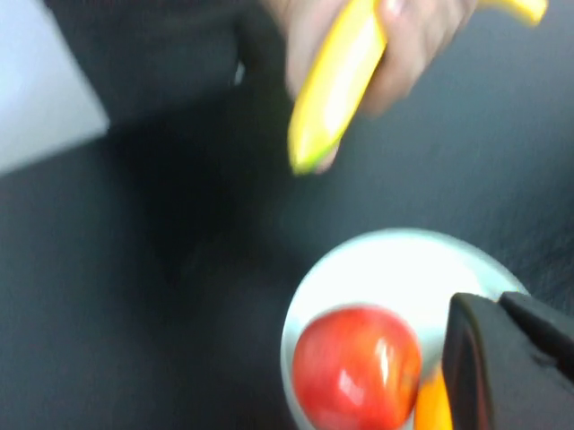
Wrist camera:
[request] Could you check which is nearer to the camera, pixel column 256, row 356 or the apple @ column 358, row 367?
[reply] apple @ column 358, row 367
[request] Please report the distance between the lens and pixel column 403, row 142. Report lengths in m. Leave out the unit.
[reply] 0.530
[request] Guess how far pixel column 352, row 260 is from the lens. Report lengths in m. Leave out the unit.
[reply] 0.450
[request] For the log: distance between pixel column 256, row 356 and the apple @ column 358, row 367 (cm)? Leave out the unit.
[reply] 13.0
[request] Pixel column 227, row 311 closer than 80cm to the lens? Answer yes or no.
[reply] yes
